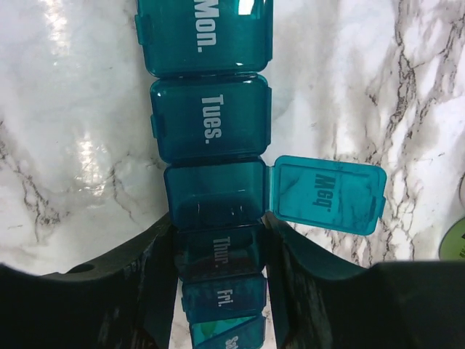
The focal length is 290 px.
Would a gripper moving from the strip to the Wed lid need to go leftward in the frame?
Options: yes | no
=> no
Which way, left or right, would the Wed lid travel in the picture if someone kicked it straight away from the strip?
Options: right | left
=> right
